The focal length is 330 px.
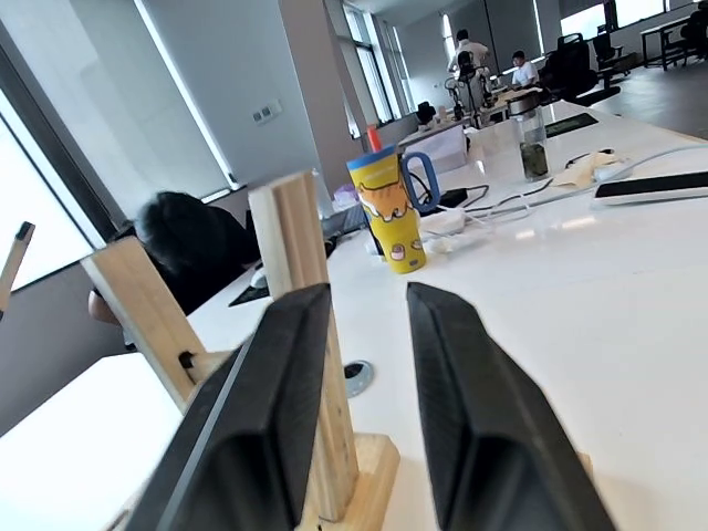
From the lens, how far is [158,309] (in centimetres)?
25.5

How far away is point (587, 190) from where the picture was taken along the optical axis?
605 millimetres

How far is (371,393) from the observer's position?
35.0 cm

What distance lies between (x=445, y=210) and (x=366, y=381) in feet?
1.641

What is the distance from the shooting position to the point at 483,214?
0.701 meters

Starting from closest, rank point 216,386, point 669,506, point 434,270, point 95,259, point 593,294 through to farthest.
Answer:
point 216,386 → point 669,506 → point 95,259 → point 593,294 → point 434,270

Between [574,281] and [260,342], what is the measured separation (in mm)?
420

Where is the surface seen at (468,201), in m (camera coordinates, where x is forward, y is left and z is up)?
(0.827, -0.267, 0.195)

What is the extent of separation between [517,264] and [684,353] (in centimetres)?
23.4

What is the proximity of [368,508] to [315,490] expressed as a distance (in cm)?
3.8

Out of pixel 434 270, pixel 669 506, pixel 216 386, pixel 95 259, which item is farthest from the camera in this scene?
pixel 434 270

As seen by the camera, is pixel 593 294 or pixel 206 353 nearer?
pixel 206 353

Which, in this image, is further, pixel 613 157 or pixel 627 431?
pixel 613 157

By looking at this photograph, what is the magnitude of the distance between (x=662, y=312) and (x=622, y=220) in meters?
0.227

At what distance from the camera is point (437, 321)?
0.071 meters

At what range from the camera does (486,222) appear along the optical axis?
2.134 feet

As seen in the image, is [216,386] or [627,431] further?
[627,431]

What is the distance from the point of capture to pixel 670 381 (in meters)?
0.240

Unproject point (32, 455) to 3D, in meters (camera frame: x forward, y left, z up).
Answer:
(0.518, 0.514, -0.273)

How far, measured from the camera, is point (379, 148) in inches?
21.00

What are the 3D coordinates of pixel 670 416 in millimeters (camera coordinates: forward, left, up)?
(218, -205, -89)

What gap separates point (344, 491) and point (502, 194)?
73.1 centimetres

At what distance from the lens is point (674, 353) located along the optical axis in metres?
0.258
